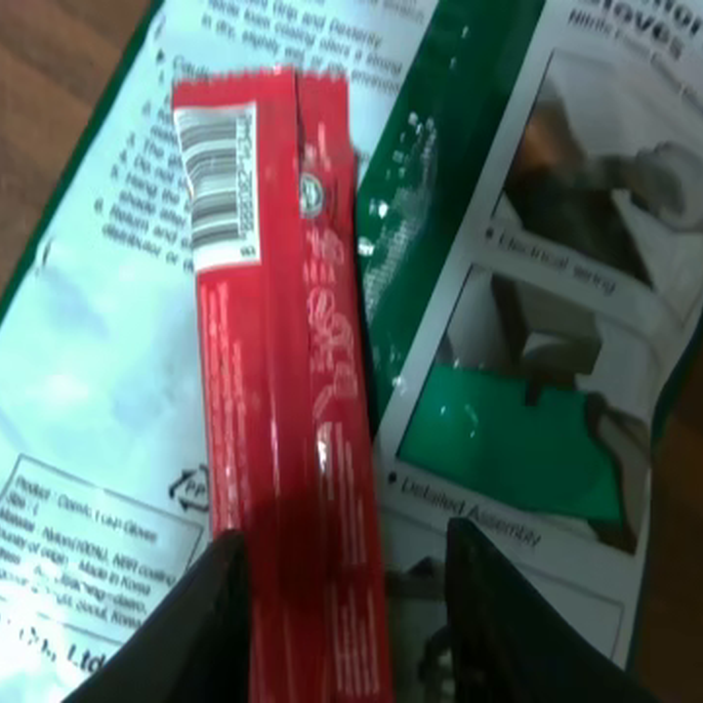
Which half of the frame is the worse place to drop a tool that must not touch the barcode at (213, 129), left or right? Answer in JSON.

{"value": "left"}

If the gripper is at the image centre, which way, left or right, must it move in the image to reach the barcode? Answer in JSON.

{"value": "left"}

